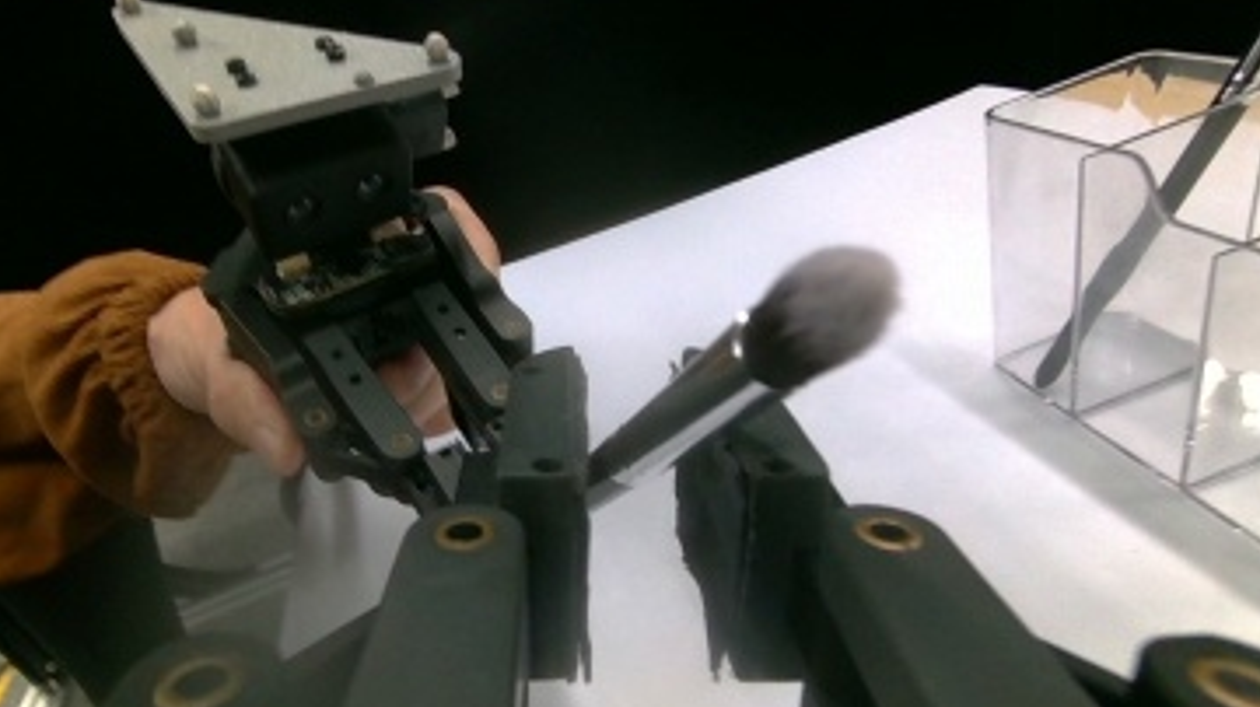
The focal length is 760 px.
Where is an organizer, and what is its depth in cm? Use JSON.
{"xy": [1142, 176], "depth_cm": 19.3}
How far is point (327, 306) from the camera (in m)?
0.20
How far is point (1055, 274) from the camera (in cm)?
23.8
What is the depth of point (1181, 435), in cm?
21.3
